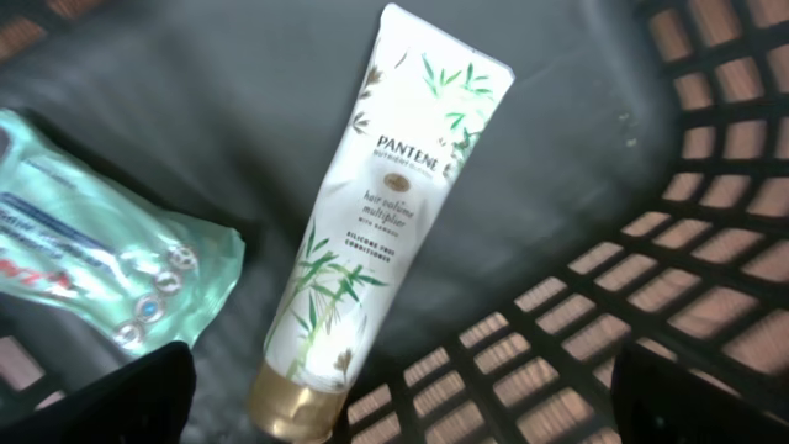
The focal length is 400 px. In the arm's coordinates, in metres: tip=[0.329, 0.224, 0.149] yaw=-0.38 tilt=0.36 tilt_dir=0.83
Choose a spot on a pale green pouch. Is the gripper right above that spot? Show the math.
Pale green pouch: pixel (107, 258)
Going straight down, the gripper lands at: (366, 274)
Error right in the picture ≈ -0.119 m
Error up in the picture ≈ 0.005 m
Picture right, in the arm's axes = (cos(yaw), sin(yaw)) = (cos(-0.38), sin(-0.38)) = (0.929, -0.371)
Picture up, in the arm's axes = (-sin(yaw), cos(yaw)) = (0.371, 0.929)
Move = error right × picture right + error up × picture up = -0.119 × (0.929, -0.371) + 0.005 × (0.371, 0.929) = (-0.109, 0.049) m
Target = tip + move = (0.329, 0.224) + (-0.109, 0.049) = (0.220, 0.273) m
Length of the move = √((-0.109)² + 0.049²) = 0.120 m
Lined up (within 0.02 m)? 0.120 ≥ 0.02, so no
